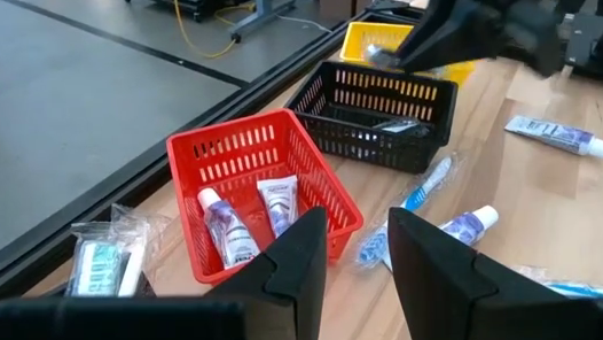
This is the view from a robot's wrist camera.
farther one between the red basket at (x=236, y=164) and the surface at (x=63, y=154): The surface at (x=63, y=154)
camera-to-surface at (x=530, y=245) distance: 0.29m
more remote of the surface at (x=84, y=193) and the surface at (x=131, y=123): The surface at (x=131, y=123)
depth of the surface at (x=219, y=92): 2.08m
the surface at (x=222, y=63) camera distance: 2.34m
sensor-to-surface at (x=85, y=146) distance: 1.74m
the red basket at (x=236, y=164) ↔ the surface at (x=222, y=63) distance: 2.13m
